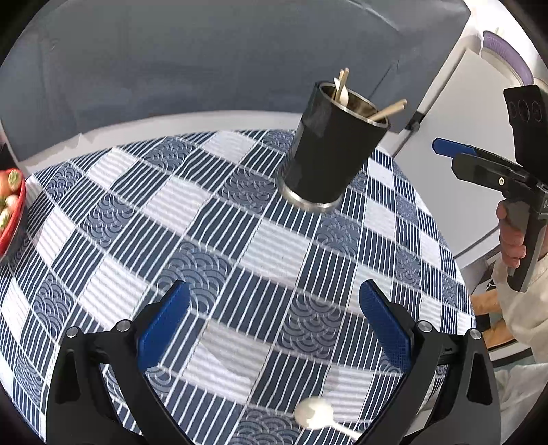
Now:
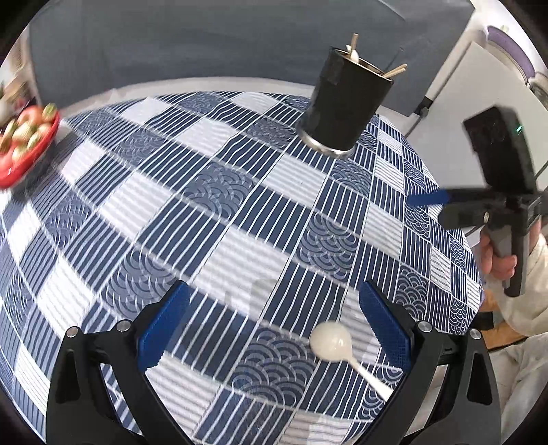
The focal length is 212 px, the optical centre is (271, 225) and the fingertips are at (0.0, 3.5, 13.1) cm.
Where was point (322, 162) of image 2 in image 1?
[305, 223]
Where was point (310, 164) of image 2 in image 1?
[291, 229]
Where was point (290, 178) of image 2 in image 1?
[270, 252]
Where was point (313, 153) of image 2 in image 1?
[296, 212]
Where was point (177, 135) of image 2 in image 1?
[145, 204]
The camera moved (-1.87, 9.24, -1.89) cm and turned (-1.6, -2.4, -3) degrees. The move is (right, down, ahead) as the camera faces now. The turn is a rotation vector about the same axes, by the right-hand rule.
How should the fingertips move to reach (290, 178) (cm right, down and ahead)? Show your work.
In image 1: (270, 252)
Lens distortion: small
With the camera's turn undone = (270, 252) rotated by (1.6, 2.4, 3) degrees = (278, 246)
Shift in y = 246 - 178 = 68 px
Pixels from centre = 246 - 225 = 21 px
Depth = (focal length * move down - pixels from centre * move ahead) / shift = (212 * 9.24 - 21 * (-1.89)) / 68 = (1958.88 - (-39.69)) / 68 = 1998.57 / 68 = 29.4 cm
Right of the camera = (x - centre x) * depth / focal length = (290 - 271) * 29.4 / 212 = 2.6 cm
Down from the camera = (y - centre y) * depth / focal length = (178 - 225) * 29.4 / 212 = -6.5 cm
Offset = (right, down, depth) - fingertips = (2.6, -6.5, 29.4) - (0.0, 3.5, 13.1) = (2.6, -10.0, 16.3) cm
Between the fingers? no
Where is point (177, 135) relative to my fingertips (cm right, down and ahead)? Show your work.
In image 1: (145, 204)
Lens distortion: too large to triangulate
Estimated depth ~ 28.1 cm
Right of the camera ~ -14.4 cm
Down from the camera ~ -13.8 cm
Offset = (right, down, depth) - fingertips = (-14.4, -13.8, 28.1) - (0.0, 3.5, 13.1) = (-14.4, -17.3, 15.0) cm
Between the fingers? no
